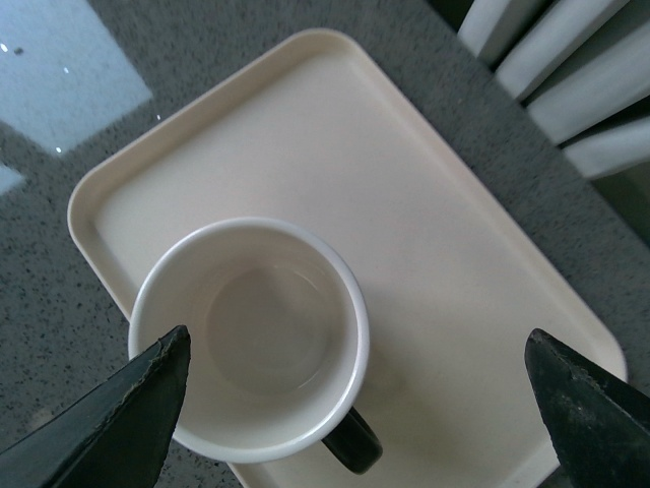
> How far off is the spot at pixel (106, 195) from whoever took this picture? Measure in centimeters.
25.6 cm
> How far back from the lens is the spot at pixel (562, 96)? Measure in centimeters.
25.4 cm
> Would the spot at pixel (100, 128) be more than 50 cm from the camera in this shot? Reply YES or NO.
NO
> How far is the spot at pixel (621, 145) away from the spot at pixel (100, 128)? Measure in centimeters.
32.8 cm
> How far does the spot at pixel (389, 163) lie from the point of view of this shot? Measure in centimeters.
27.1 cm
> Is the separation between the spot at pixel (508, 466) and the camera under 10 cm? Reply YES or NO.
NO
